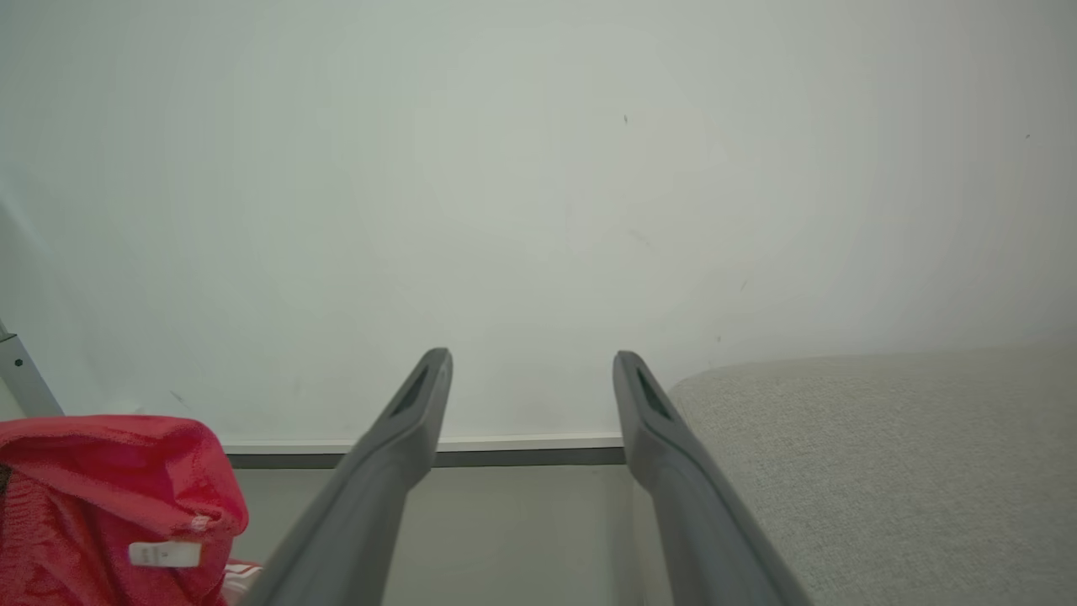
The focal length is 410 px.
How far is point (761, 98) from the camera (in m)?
0.526
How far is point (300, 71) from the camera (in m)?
0.553
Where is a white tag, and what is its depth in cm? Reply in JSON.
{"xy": [170, 554], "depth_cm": 20.3}
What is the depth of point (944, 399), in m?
0.312
